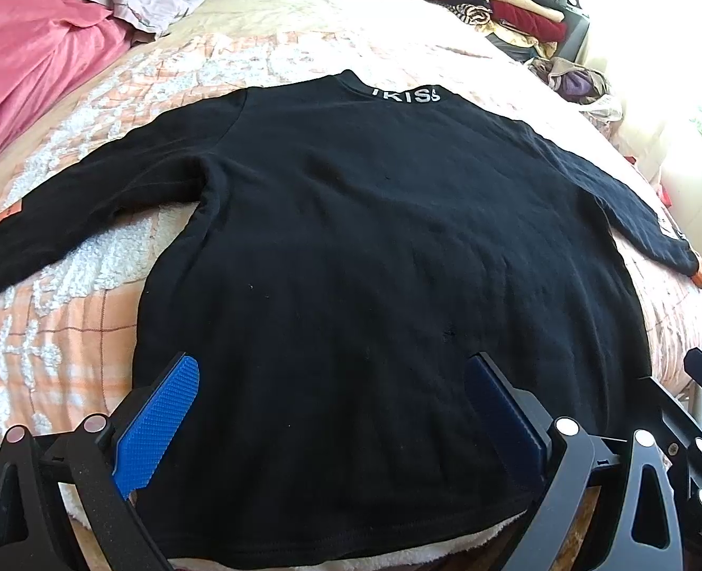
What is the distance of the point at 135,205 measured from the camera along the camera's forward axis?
201 millimetres

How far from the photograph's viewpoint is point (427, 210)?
0.24m

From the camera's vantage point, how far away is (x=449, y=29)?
2.353 feet

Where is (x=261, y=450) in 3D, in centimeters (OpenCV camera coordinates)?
(-4.4, 8.4, 14.6)

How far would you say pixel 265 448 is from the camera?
0.15m

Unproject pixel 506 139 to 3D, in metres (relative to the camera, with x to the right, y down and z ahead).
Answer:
(0.192, -0.173, 0.335)

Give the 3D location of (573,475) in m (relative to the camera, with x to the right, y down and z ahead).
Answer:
(0.050, 0.042, 0.050)

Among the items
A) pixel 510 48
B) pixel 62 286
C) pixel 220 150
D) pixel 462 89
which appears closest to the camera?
pixel 62 286

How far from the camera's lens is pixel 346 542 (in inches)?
5.52

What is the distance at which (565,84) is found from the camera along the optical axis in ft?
3.51

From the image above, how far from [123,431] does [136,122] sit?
0.36 m

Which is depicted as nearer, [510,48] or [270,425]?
[270,425]

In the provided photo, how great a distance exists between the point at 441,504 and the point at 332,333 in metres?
0.12

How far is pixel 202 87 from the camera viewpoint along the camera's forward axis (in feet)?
1.11

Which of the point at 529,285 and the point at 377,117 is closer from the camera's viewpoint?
the point at 529,285

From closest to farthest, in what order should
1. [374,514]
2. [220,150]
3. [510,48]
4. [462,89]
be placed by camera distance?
1. [374,514]
2. [220,150]
3. [462,89]
4. [510,48]

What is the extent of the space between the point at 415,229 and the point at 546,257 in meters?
0.12

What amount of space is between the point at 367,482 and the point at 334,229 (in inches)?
6.14

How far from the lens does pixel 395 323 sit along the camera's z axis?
18.7 cm

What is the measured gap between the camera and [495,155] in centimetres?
31.3

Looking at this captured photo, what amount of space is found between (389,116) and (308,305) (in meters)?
0.25

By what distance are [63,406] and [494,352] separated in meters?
0.28

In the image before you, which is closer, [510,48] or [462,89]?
[462,89]
